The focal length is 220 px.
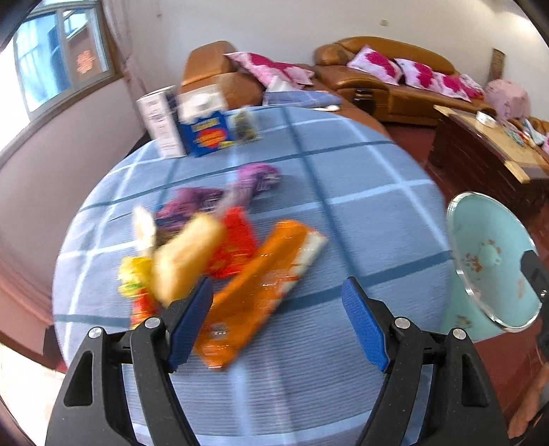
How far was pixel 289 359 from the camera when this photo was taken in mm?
129

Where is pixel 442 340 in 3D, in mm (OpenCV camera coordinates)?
(70, 49, 60)

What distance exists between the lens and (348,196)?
235 millimetres

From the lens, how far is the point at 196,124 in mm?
307

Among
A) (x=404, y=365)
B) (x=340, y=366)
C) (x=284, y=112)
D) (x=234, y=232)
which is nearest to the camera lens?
(x=404, y=365)

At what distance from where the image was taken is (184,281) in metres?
0.151

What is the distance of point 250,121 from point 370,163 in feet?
0.774

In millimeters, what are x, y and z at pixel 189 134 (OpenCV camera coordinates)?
(-139, -144, 314)

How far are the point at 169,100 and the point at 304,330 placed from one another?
1.201 feet

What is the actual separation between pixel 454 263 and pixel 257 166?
243 millimetres

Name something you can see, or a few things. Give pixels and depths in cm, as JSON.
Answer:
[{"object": "white carton", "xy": [160, 123], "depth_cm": 30.5}, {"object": "blue box", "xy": [209, 134], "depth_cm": 32.7}, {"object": "orange wrapper", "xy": [262, 285], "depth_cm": 16.4}]

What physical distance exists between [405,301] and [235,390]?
143mm

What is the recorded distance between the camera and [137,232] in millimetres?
198

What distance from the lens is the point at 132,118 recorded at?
5.712 ft

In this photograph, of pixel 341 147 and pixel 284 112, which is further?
pixel 284 112

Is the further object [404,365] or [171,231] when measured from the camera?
[171,231]

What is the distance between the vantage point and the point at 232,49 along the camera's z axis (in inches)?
49.01

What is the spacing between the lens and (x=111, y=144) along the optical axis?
1.441 metres
